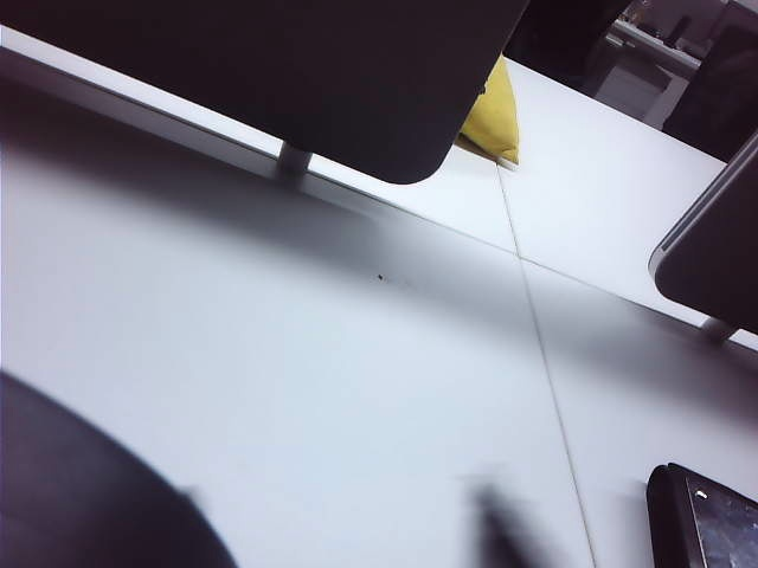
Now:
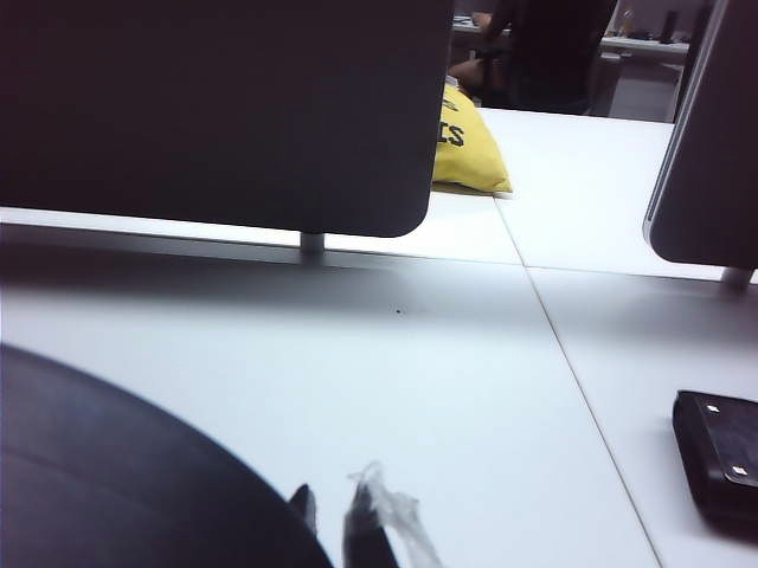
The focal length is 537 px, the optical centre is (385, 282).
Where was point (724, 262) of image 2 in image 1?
[714, 313]
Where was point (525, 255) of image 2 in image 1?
[520, 243]
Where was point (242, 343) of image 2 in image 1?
[190, 270]
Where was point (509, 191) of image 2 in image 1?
[515, 161]
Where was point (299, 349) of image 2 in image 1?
[259, 297]
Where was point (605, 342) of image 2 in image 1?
[590, 373]
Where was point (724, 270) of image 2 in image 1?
[708, 319]
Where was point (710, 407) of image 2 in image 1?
[698, 492]
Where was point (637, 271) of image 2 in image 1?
[627, 295]
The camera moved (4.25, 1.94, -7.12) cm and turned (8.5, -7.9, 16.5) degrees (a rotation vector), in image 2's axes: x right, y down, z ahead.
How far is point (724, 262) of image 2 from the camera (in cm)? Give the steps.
In image 1: (714, 313)
Lens distortion: small
With the camera's turn undone = (714, 313) rotated by (-8.5, 7.9, -16.5) degrees = (834, 283)
Disparity in x = 834 - 724 = 110 px
Pixels from centre = 834 - 385 = 449 px
Depth = (focal length * move right - pixels from centre * move ahead) / disparity = (537 * 4.25 - 449 * (-7.12)) / 110 = (2282.25 - (-3196.88)) / 110 = 5479.13 / 110 = 49.8 cm
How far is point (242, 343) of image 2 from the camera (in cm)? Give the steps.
In image 1: (190, 270)
Lens distortion: small
With the camera's turn undone = (190, 270) rotated by (-8.5, 7.9, -16.5) degrees = (283, 392)
Disparity in y = 392 - 343 = 49 px
Pixels from centre = 392 - 282 = 110 px
Depth = (focal length * move down - pixels from centre * move ahead) / disparity = (537 * 1.94 - 110 * (-7.12)) / 49 = (1041.78 - (-783.2)) / 49 = 1824.98 / 49 = 37.2 cm
